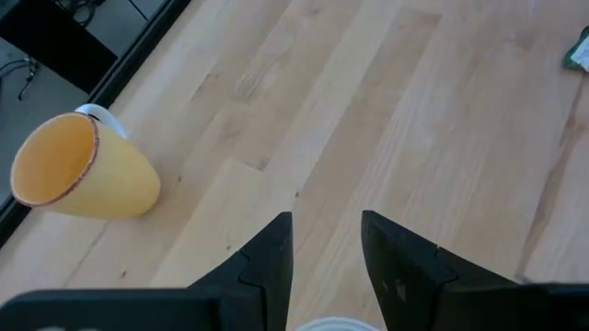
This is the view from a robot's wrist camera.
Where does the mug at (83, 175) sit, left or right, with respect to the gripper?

left

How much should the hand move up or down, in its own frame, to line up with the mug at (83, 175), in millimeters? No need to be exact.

29 down

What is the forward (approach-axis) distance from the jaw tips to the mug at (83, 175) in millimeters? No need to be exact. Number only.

120

